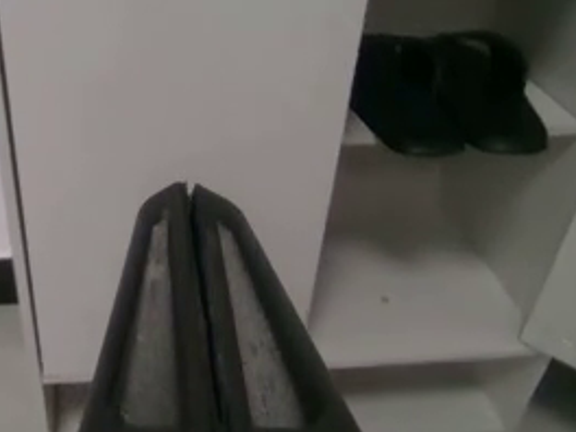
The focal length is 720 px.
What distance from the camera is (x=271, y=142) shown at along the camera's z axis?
23.90 inches

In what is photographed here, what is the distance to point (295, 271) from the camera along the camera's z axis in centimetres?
69.3

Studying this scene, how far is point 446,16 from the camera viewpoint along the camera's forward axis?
92.4 centimetres

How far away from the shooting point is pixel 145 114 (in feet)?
1.822

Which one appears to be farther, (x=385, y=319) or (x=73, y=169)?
(x=385, y=319)

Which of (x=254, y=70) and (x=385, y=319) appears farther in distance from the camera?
(x=385, y=319)

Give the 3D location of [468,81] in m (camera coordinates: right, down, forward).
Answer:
(0.174, -0.135, 0.781)

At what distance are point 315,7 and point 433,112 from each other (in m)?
0.231

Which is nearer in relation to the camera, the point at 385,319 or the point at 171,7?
the point at 171,7

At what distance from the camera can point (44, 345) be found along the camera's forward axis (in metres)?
0.662

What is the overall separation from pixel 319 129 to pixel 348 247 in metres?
0.359

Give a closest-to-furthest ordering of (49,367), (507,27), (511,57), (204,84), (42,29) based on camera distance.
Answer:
(42,29)
(204,84)
(49,367)
(511,57)
(507,27)

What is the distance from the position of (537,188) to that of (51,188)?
1.744 feet

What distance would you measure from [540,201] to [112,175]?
487 mm

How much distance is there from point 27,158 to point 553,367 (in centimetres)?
80.0

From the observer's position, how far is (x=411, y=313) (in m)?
0.880

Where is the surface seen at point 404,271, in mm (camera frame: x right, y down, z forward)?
(137, 70, 930)

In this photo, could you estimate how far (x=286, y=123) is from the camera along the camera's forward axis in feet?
1.968

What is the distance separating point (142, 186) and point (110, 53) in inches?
4.82

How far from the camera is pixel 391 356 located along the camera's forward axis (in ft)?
2.700

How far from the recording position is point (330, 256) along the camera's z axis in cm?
92.7

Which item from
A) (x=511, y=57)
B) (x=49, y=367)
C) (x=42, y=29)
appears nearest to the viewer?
(x=42, y=29)

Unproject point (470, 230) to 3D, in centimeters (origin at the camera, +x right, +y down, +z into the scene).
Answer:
(22.6, 2.0, 99.4)
